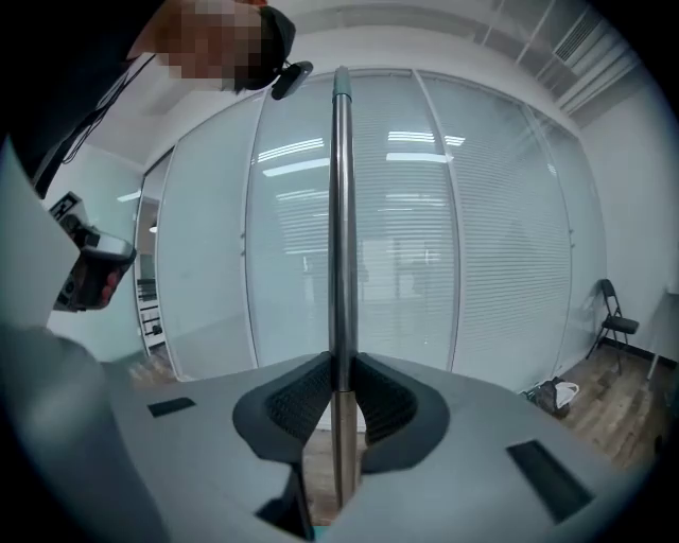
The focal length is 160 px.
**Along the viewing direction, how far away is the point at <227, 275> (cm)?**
The camera is 78.7 cm from the point at <227, 275>.

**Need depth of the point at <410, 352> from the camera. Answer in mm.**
The depth is 680 mm.

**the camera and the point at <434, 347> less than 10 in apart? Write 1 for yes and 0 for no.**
0

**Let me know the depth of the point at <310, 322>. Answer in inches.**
Estimated at 29.3 in.

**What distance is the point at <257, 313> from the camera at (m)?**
It's about 0.786 m away.

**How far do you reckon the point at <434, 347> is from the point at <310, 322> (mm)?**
approx 609 mm

